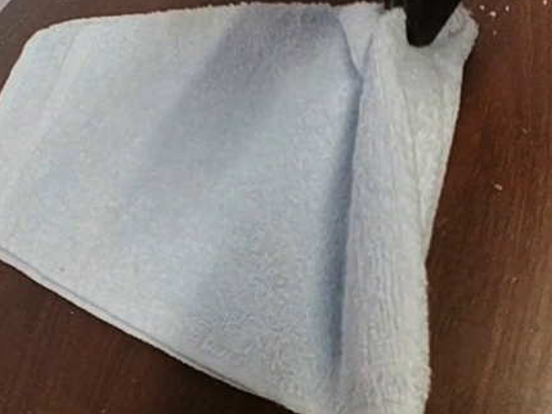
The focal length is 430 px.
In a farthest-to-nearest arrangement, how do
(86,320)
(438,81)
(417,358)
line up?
(86,320) → (438,81) → (417,358)

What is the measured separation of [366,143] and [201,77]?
106 mm

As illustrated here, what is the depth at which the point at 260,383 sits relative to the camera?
137mm

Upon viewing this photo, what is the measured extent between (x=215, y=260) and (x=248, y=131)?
0.185 ft

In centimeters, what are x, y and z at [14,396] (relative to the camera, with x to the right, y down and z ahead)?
(-13.3, 8.9, 17.6)

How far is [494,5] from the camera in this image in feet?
0.610

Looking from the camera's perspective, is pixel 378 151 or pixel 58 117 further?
pixel 58 117

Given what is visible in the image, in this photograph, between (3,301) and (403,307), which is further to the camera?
(3,301)

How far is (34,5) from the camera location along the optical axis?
421 millimetres

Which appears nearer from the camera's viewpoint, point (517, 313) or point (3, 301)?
point (517, 313)

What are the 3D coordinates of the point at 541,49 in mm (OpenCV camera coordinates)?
(118, -76, 164)

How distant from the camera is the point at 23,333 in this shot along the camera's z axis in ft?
0.626

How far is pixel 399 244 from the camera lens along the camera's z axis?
0.383ft

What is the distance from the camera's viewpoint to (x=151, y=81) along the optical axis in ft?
0.728

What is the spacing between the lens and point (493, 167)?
146 mm

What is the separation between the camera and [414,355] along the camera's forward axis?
0.103 metres

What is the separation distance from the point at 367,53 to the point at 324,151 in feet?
0.145

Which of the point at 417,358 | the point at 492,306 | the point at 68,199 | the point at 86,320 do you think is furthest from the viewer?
the point at 68,199

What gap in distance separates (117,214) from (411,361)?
140mm

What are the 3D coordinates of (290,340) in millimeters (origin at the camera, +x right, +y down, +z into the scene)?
(4, 44, 138)

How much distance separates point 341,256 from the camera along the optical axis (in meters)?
0.143

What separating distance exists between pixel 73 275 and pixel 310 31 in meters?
0.155

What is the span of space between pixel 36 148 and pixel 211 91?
0.394 feet
